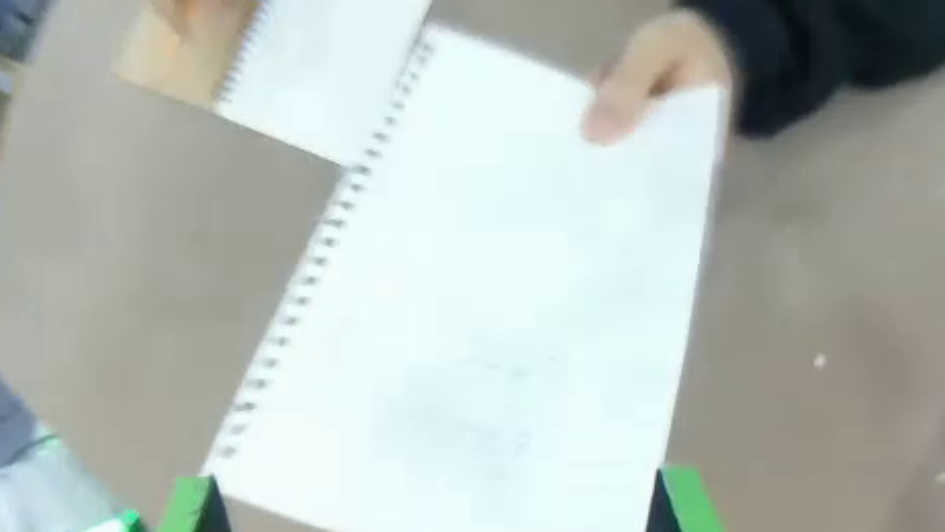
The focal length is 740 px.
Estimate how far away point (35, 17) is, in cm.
185.7
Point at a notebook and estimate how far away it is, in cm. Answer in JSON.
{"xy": [455, 397], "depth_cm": 23.0}
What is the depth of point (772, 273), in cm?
41.3
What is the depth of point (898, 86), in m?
0.387
